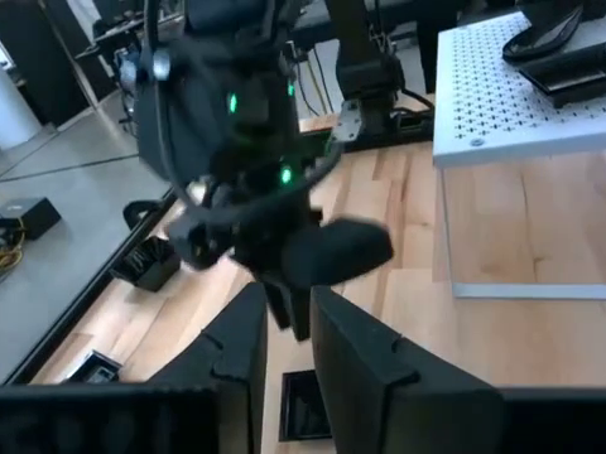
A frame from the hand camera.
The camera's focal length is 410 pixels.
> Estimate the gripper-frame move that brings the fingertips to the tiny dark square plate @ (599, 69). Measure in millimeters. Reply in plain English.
Approximately 238 mm to the right, 65 mm up and 218 mm forward.
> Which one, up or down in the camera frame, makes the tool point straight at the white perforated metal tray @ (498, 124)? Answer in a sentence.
Nudge it up.
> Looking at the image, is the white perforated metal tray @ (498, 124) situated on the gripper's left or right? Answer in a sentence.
I'm going with right.
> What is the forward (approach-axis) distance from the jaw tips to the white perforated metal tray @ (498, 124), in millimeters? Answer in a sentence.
The white perforated metal tray @ (498, 124) is 219 mm ahead.
